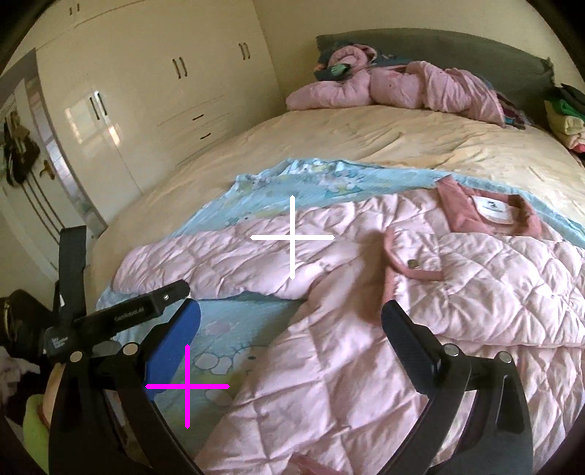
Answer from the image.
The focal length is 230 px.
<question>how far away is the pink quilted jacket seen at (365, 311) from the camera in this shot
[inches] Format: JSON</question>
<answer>{"answer_in": 8.9}</answer>
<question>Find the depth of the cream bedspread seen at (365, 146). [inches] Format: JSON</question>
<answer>{"answer_in": 25.2}</answer>
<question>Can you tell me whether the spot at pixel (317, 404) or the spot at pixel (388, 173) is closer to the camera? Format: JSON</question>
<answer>{"answer": "spot at pixel (317, 404)"}</answer>
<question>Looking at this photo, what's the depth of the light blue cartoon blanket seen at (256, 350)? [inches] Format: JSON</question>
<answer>{"answer_in": 9.6}</answer>
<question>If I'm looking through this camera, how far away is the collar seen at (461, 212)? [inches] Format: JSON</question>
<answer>{"answer_in": 10.9}</answer>
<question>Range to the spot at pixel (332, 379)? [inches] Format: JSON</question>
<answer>{"answer_in": 7.0}</answer>
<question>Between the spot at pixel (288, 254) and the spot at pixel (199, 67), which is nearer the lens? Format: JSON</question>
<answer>{"answer": "spot at pixel (288, 254)"}</answer>
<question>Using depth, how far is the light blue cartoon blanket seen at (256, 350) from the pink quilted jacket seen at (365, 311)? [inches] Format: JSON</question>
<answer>{"answer_in": 5.4}</answer>
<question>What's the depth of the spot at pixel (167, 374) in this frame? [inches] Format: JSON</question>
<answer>{"answer_in": 2.7}</answer>
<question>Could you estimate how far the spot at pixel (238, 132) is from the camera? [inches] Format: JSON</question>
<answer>{"answer_in": 82.5}</answer>
